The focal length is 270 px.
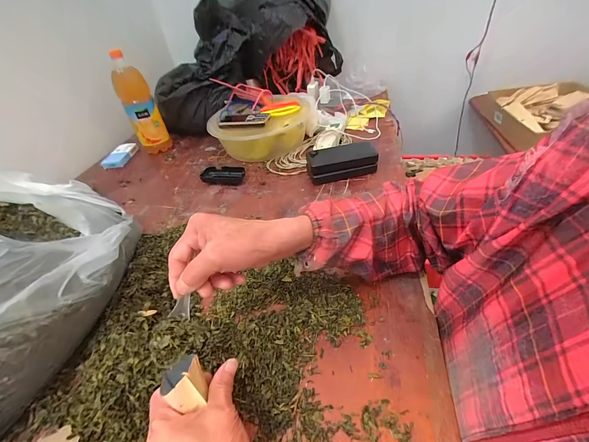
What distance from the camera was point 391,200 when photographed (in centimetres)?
35.6

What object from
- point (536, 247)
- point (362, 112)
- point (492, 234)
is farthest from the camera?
point (362, 112)

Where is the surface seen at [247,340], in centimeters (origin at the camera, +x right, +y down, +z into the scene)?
(-6.3, 15.9, 36.4)

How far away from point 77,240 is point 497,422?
46.8cm

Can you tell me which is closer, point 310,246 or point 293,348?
point 310,246

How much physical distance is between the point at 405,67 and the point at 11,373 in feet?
4.10

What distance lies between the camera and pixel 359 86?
3.066ft

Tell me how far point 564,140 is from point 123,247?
1.824ft

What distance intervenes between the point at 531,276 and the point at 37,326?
0.49m

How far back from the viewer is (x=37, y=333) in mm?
301

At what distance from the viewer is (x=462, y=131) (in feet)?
3.60

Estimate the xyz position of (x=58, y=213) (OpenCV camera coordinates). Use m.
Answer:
(-0.331, -0.011, 0.385)

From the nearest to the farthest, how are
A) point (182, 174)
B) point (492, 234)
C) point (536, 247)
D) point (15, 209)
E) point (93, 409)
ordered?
1. point (536, 247)
2. point (492, 234)
3. point (93, 409)
4. point (15, 209)
5. point (182, 174)

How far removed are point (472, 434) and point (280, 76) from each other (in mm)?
956

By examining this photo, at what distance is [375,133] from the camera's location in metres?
0.75

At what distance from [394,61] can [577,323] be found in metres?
0.98

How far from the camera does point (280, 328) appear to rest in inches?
14.74

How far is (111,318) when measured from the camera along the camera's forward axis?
14.60 inches

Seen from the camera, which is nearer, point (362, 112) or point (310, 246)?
point (310, 246)

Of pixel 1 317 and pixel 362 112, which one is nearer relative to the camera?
pixel 1 317

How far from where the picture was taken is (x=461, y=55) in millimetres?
1050

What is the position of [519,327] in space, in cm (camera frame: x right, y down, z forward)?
(18.4, 8.7, 22.5)

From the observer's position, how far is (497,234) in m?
0.27
